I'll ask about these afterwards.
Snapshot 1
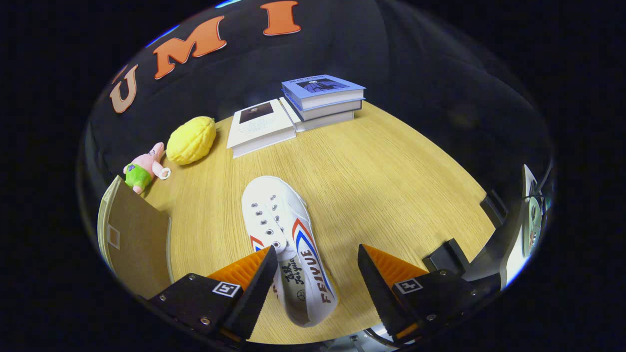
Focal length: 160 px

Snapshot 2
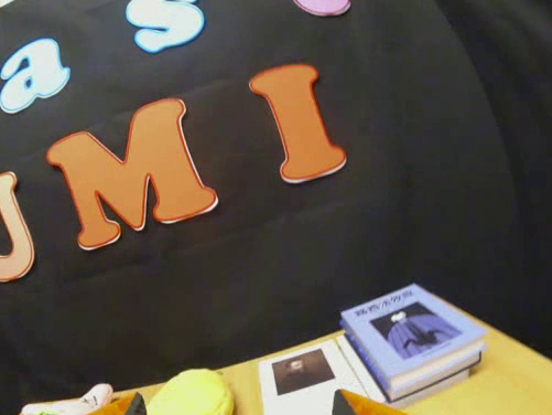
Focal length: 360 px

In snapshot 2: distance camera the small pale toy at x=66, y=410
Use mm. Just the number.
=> 484
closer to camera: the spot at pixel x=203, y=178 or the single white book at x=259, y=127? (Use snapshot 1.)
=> spot at pixel x=203, y=178
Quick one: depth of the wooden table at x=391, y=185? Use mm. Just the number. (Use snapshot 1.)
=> 256
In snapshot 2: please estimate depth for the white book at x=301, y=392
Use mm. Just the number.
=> 526
